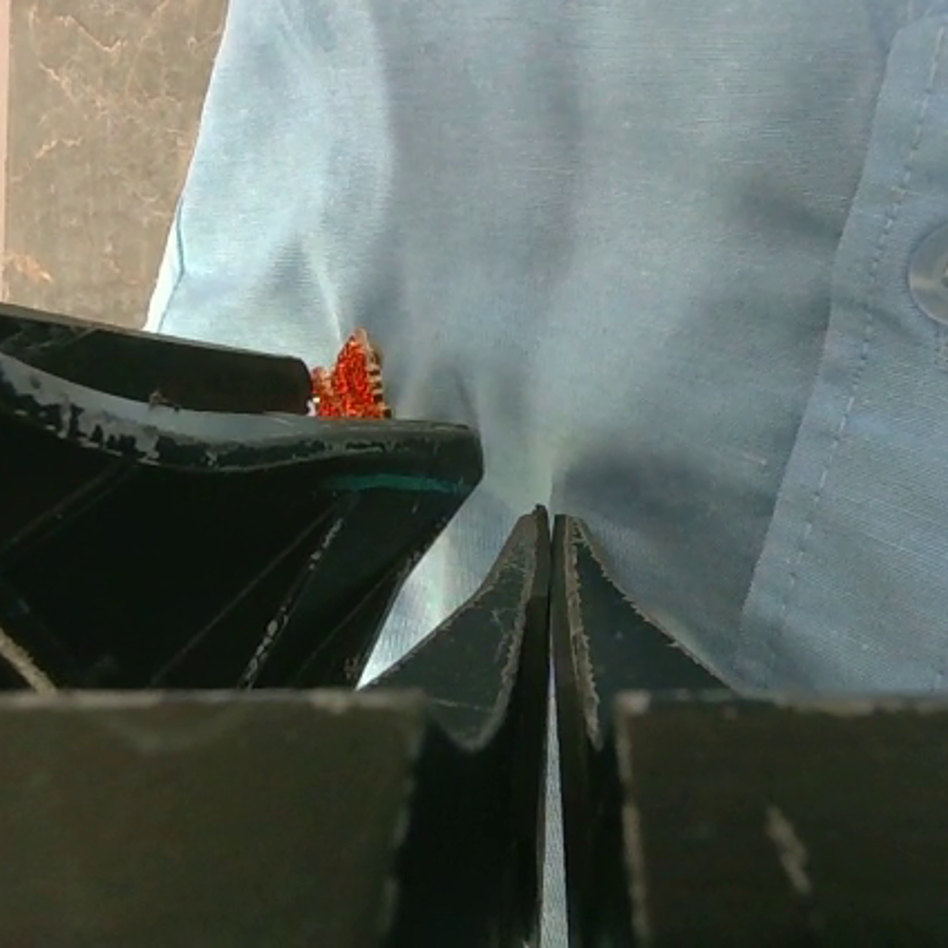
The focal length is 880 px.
Will the fingertips go beyond the garment at <618, 144> if the gripper is pushed forward 70 mm? yes
Does the garment at <618, 144> need moving right or left to be centred horizontally in the frame? left
